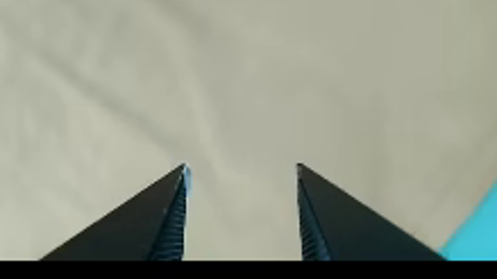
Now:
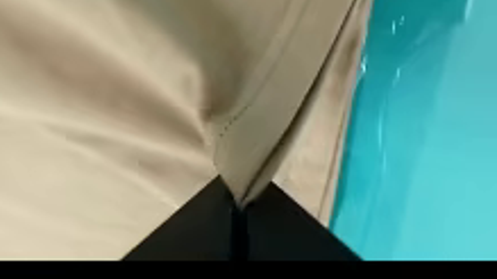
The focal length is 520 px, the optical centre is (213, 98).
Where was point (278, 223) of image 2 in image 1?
on the gripper
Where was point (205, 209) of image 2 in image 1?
on the gripper
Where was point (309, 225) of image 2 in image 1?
on the gripper
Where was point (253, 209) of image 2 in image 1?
on the gripper
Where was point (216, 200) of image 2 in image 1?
on the gripper
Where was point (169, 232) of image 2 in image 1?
on the gripper
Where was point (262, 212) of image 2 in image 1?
on the gripper
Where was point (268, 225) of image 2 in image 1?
on the gripper
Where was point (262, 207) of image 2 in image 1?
on the gripper
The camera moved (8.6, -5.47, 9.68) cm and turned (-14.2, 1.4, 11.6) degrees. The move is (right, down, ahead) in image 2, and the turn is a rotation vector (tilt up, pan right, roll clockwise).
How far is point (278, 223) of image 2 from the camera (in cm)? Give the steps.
Same point in image 1: it moves with the camera, so can't triangulate
Estimated depth ≈ 12.4 cm
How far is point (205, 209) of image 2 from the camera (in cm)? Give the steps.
Same point in image 1: it moves with the camera, so can't triangulate
Estimated depth ≈ 12.9 cm
